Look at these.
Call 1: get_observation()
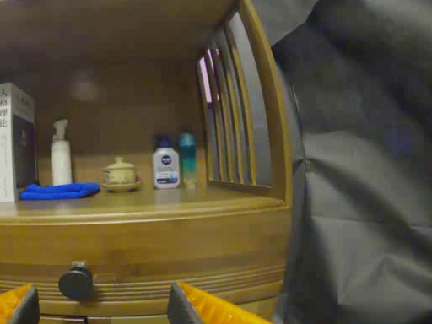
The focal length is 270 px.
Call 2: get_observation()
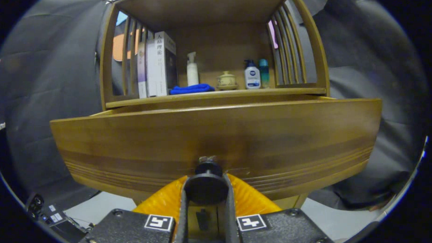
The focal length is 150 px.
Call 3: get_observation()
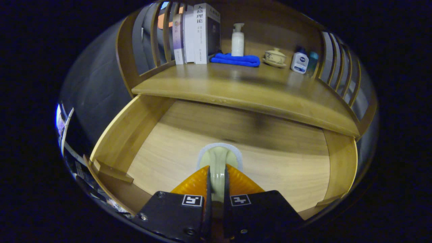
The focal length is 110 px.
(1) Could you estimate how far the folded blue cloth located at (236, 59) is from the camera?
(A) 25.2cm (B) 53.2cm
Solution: A
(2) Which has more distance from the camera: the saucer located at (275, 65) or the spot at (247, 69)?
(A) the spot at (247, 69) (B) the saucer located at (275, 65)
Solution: B
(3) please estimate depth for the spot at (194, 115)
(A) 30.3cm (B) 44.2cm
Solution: A
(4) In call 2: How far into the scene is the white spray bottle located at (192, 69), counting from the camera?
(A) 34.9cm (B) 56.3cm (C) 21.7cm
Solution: B
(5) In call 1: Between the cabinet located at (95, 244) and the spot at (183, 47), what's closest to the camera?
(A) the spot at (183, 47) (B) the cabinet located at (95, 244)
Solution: B
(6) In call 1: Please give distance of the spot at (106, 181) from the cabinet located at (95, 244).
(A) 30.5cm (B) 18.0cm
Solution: A
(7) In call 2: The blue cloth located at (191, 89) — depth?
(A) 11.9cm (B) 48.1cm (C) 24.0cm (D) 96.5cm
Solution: B
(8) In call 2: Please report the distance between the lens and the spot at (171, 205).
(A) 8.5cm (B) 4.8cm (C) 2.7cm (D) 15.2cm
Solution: A
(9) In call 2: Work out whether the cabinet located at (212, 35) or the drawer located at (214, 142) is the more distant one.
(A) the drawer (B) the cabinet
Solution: B
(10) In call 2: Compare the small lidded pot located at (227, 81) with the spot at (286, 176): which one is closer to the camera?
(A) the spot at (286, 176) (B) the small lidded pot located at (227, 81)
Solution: A
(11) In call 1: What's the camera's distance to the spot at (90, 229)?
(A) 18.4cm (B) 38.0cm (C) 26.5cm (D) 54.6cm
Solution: C
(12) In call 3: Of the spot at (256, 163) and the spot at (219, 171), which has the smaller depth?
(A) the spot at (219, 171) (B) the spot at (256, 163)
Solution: A
